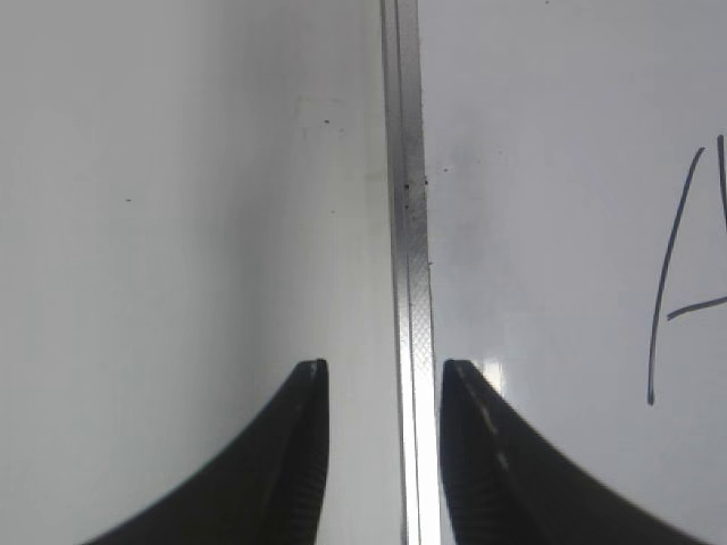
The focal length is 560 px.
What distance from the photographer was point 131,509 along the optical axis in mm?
289

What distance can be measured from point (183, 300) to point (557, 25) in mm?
230

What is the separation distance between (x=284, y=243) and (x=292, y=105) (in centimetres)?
7.1

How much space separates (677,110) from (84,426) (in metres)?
0.333

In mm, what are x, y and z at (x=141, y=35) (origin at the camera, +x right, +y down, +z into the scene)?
(-115, -113, 291)

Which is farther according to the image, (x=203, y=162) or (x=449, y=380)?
(x=203, y=162)

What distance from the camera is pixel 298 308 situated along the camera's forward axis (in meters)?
0.283

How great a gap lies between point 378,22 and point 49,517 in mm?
305

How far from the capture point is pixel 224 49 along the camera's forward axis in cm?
28.7

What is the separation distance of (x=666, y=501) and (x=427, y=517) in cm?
11.3

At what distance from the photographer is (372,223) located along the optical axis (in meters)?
0.281

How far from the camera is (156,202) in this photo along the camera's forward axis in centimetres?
28.9

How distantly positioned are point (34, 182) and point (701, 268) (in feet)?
1.098

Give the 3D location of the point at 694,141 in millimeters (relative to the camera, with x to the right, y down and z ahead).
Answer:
(157, -53, 268)

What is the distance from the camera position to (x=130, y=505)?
289mm

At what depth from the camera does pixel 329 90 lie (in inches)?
11.16

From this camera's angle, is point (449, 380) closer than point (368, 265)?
Yes

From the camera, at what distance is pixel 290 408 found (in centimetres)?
9.5

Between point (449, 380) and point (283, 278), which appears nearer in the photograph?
point (449, 380)

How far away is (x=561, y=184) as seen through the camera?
10.69 inches

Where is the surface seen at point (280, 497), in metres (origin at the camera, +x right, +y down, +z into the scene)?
(-0.011, 0.031, 0.071)
